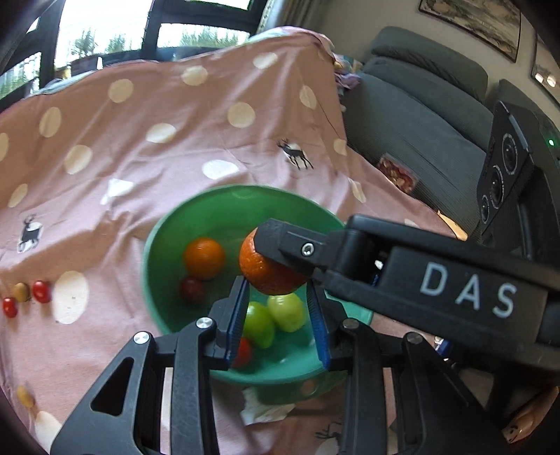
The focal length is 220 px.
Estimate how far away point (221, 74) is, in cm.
43.4
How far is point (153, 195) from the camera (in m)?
0.281
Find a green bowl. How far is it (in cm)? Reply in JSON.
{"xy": [224, 214], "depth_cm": 24.1}
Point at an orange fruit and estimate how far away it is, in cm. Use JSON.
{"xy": [205, 254], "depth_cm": 20.1}
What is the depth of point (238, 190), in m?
0.234
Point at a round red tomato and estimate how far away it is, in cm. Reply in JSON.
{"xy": [191, 289], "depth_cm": 18.9}
